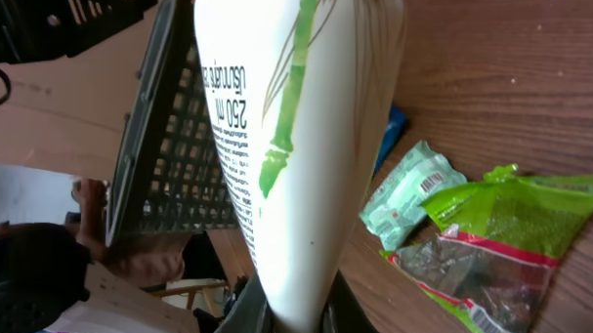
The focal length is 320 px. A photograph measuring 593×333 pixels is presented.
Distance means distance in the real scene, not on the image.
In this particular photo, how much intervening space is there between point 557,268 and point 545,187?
0.068 m

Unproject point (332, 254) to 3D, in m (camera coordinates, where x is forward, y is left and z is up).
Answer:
(0.071, -0.008, -0.020)

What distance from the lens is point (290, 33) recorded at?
0.187 feet

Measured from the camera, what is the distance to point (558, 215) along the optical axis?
24.0 centimetres

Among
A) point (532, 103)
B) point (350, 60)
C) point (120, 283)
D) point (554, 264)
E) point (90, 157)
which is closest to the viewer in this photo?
point (350, 60)

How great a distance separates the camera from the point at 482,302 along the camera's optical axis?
0.894ft

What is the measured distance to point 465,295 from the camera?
0.276 m

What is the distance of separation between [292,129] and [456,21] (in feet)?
1.348

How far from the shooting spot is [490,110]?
0.325m

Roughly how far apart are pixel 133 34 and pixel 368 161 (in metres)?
0.988

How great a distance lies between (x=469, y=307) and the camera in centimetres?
28.2

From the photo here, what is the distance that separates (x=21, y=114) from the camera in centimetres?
79.7

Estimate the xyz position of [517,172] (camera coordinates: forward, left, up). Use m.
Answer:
(0.295, -0.207, -0.005)

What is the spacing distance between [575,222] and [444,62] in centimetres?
22.6

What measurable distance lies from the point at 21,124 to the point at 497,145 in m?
1.034

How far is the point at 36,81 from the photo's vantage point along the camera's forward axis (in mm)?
792

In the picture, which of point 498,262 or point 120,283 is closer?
point 498,262

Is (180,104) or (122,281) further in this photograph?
(180,104)

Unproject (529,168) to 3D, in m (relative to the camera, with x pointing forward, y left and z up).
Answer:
(0.287, -0.213, -0.002)

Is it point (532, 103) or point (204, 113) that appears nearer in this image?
point (532, 103)

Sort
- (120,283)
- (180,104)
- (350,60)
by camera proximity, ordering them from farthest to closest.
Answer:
(180,104) > (120,283) > (350,60)

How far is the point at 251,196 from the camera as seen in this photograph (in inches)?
2.72

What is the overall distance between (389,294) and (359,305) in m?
0.355
